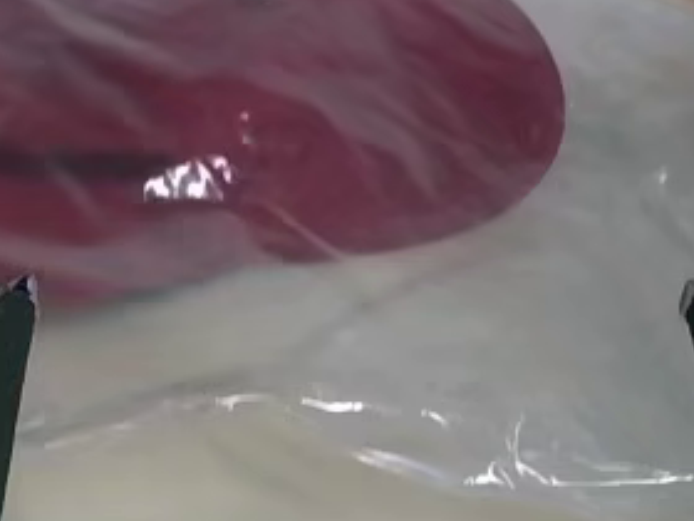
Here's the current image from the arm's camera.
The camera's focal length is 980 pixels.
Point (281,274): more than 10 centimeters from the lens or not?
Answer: yes
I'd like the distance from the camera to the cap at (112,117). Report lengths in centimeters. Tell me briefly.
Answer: Roughly 22 centimeters.
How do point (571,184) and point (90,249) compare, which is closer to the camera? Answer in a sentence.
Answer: That would be point (90,249).
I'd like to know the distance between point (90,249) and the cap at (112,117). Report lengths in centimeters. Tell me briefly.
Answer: About 3 centimeters, straight-line.
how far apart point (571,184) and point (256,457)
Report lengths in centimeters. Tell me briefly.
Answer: Roughly 15 centimeters in a straight line.
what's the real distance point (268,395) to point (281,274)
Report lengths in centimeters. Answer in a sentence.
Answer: They're about 4 centimeters apart.
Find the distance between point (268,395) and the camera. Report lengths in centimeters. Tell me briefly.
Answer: 21 centimeters, roughly.
